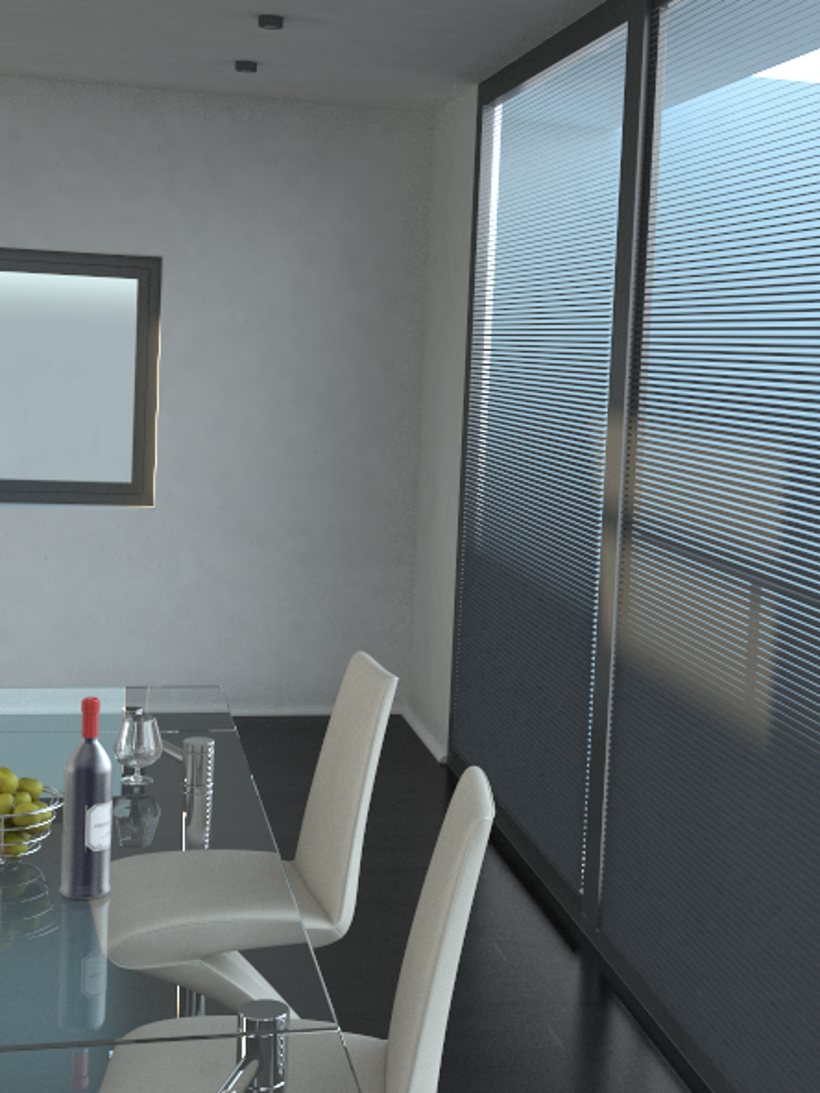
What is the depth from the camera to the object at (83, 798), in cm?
268.0
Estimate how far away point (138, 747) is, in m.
3.339
